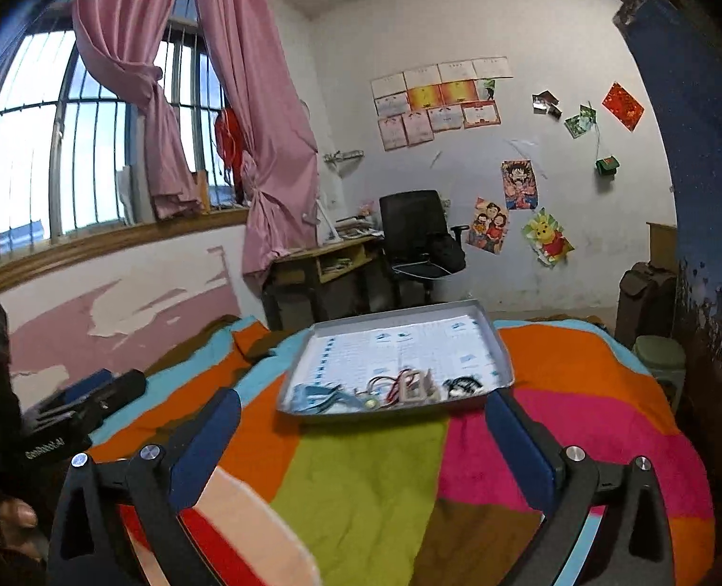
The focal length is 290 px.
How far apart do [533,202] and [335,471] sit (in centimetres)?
211.7

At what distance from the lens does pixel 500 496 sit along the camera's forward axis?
0.821 ft

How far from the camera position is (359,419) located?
1.229 feet

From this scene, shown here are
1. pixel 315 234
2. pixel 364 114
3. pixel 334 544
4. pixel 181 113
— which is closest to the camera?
pixel 334 544

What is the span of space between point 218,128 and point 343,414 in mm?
1569

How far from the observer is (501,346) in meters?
0.41

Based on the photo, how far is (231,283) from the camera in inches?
50.92

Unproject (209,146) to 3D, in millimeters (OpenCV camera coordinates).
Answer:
(-801, -791, 1250)

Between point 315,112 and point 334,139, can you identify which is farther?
point 334,139

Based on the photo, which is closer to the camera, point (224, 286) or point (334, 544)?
point (334, 544)

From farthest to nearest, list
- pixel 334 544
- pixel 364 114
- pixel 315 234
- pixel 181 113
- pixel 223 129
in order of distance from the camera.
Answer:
pixel 364 114 > pixel 315 234 > pixel 223 129 > pixel 181 113 > pixel 334 544

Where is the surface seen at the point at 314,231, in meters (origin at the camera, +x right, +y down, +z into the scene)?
(-0.307, -0.410, 1.898)

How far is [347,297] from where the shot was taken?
228.7 cm

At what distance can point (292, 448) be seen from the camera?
38.4cm

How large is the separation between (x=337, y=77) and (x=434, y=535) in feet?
9.45

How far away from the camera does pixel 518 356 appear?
419 mm

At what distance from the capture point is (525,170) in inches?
67.76

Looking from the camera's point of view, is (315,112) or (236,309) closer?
(236,309)

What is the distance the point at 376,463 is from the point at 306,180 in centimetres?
176.5

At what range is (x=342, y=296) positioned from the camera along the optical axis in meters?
2.22

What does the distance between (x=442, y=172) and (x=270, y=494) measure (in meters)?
2.18

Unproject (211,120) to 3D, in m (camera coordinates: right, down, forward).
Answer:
(-0.808, -0.949, 1.229)

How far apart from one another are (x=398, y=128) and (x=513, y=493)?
7.724 ft
